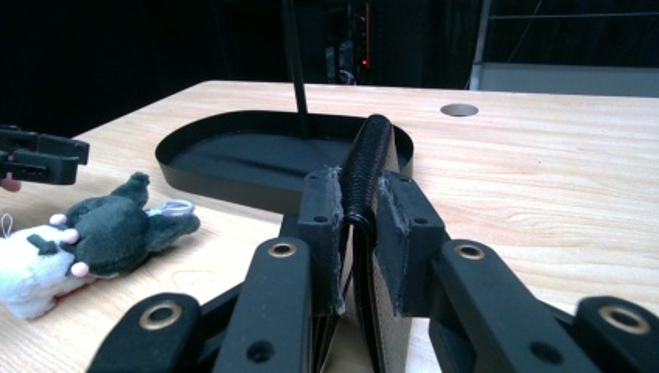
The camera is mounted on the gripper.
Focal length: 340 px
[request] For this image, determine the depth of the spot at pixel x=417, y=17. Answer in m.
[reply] About 1.556 m.
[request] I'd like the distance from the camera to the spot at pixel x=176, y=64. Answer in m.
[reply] About 1.306 m.
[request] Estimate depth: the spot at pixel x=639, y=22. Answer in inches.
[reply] About 58.0 in.
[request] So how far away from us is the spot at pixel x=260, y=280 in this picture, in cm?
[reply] About 6.1 cm.
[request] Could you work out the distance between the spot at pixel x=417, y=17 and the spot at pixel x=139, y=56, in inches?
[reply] About 46.6 in.
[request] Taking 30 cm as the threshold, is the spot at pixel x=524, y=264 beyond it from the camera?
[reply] Nope.
